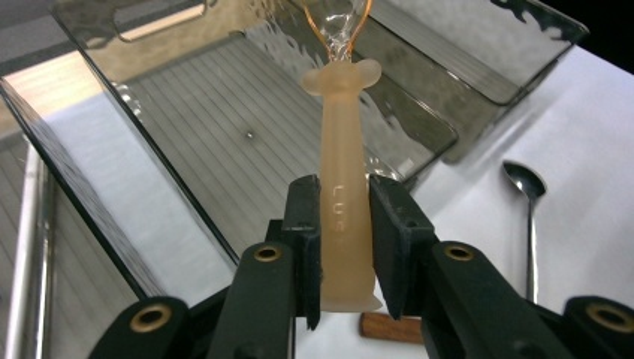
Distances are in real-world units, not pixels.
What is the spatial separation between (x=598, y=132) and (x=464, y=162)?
0.533 ft

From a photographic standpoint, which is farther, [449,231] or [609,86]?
[609,86]

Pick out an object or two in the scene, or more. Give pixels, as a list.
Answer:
- whisk (340,135)

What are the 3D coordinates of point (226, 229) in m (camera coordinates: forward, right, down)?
(0.233, -0.065, 0.036)

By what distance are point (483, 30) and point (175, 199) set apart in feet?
1.142

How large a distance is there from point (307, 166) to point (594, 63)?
0.385 m

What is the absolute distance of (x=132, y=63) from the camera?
299mm

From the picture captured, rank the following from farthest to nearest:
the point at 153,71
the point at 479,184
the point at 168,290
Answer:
the point at 153,71, the point at 479,184, the point at 168,290

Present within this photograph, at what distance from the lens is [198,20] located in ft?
1.035

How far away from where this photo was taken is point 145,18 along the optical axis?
28.1cm

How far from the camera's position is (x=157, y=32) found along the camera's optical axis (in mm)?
297

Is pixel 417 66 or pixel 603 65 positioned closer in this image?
pixel 417 66

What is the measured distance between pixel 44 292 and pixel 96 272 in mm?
29

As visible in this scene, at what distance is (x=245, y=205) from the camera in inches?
9.64

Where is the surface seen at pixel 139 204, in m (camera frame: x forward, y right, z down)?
(0.239, -0.131, 0.018)

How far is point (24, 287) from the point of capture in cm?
19.8

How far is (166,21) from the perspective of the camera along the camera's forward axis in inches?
11.65

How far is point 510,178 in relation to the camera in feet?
0.892
